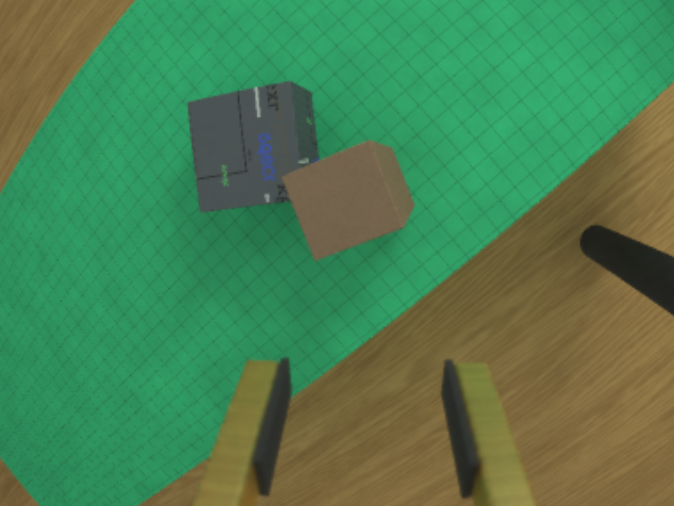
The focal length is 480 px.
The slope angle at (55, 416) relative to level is 0°.
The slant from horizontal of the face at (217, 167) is 0°.
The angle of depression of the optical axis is 74°.
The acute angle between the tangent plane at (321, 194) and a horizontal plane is 0°.
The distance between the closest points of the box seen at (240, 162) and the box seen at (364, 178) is 0.016 m.
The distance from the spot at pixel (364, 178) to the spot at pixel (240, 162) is 0.202 m.
